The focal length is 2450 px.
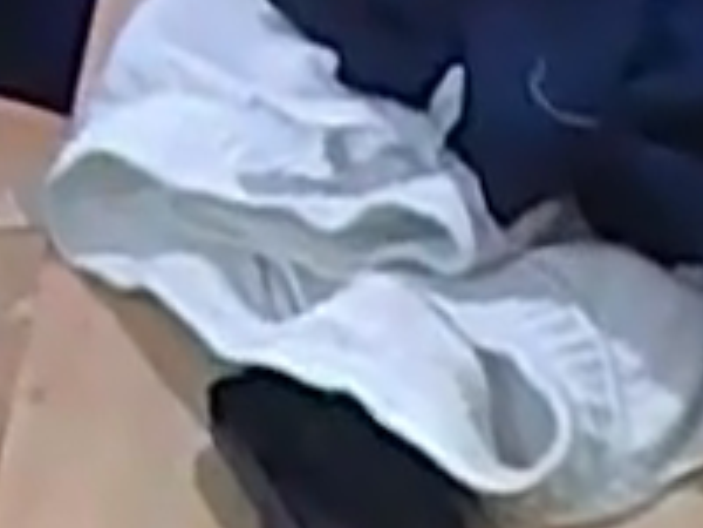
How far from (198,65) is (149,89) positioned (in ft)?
0.07

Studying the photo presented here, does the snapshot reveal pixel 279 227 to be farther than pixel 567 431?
Yes

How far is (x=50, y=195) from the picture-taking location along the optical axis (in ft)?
2.89

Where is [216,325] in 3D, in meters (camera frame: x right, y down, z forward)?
(-0.045, 0.020, 0.807)

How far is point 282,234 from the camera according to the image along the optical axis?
32.97 inches

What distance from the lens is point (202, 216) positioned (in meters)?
0.85

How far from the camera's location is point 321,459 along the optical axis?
782 mm

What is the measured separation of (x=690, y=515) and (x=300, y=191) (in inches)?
6.59

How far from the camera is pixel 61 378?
83.4cm

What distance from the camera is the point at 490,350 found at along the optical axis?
31.08 inches

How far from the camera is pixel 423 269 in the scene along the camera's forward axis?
2.668 ft

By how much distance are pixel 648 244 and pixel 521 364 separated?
0.07m

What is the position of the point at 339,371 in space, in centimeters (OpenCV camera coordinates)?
(-0.4, 3.4, 77.6)

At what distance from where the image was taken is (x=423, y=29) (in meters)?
0.88

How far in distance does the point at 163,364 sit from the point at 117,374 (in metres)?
0.02

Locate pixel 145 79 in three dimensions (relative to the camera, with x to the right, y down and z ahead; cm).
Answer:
(-7.4, -6.6, 87.5)

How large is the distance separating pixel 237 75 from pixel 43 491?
16.1 cm

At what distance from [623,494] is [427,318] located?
8.3 centimetres

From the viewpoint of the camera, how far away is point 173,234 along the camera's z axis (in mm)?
861
